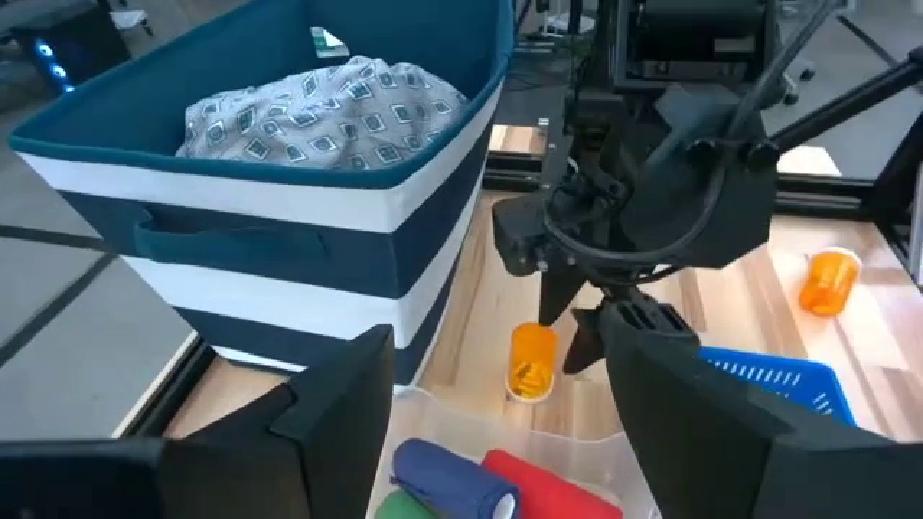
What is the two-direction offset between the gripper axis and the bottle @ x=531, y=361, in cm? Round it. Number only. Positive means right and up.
[5, -16]

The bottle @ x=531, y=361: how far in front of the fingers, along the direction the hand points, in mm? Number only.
254

